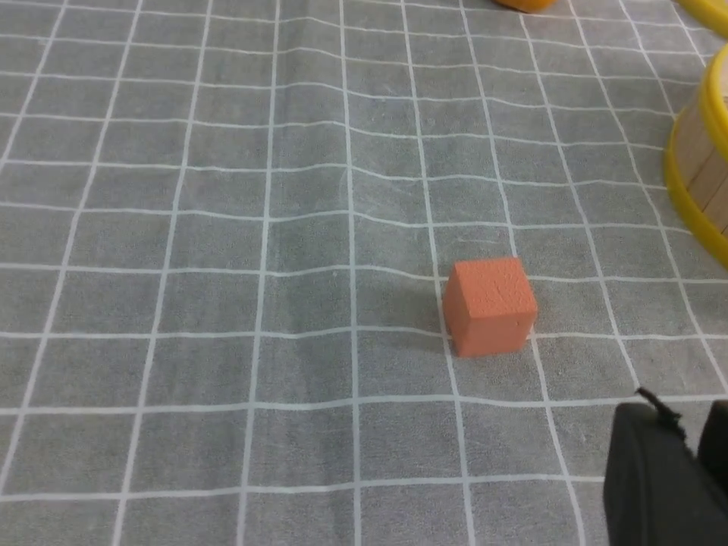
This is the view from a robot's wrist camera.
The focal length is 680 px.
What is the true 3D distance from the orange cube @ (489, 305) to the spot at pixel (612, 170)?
The distance from the orange cube @ (489, 305) to the spot at pixel (612, 170) is 6.9in.
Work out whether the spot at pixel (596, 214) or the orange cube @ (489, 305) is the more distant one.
Seen from the camera, of the spot at pixel (596, 214) and the orange cube @ (489, 305) the further one is the spot at pixel (596, 214).
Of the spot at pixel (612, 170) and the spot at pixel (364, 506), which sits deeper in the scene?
Of the spot at pixel (612, 170) and the spot at pixel (364, 506), the one farther from the camera is the spot at pixel (612, 170).
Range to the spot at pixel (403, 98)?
Measured from the camera, the spot at pixel (403, 98) is 18.4in away.
